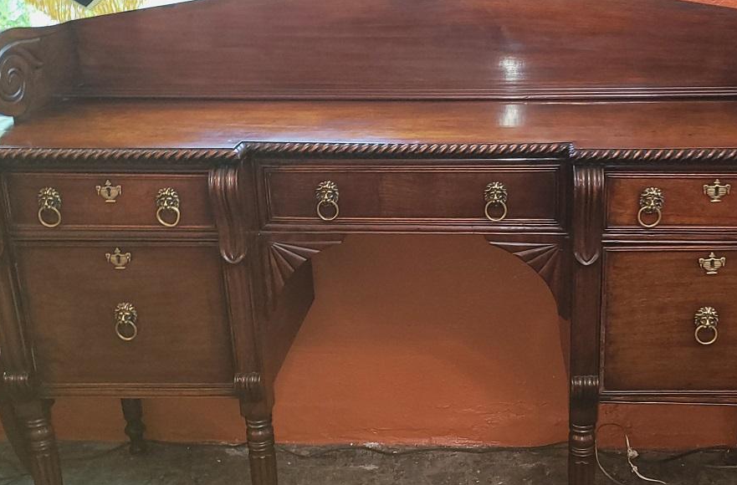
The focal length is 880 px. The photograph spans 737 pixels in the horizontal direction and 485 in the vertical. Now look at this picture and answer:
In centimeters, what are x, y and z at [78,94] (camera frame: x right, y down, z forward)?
(-67, -34, 208)

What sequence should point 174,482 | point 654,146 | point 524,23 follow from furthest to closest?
point 174,482 > point 524,23 > point 654,146

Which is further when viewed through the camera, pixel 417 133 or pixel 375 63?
pixel 375 63

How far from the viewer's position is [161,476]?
2323 millimetres

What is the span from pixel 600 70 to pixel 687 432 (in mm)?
993

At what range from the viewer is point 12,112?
1.89 m

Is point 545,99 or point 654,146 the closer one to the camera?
point 654,146

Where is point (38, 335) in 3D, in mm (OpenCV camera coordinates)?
(-667, 190, 1808)

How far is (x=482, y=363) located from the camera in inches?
89.1

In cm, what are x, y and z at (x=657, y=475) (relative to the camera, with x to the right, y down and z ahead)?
(73, 59, 218)

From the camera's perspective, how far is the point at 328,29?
200cm

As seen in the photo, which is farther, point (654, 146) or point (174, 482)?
point (174, 482)

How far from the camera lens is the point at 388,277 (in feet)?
7.29

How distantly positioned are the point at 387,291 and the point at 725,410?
93 cm

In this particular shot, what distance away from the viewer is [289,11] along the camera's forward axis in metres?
2.00

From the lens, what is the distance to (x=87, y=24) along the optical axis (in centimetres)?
206

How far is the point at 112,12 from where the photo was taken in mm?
2098

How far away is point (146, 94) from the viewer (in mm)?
2085

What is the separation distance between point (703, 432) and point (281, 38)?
4.79ft

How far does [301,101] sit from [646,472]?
1266 mm

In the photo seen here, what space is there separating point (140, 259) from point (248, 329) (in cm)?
25

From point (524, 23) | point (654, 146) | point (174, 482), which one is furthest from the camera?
point (174, 482)

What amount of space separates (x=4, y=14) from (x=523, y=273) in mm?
1487
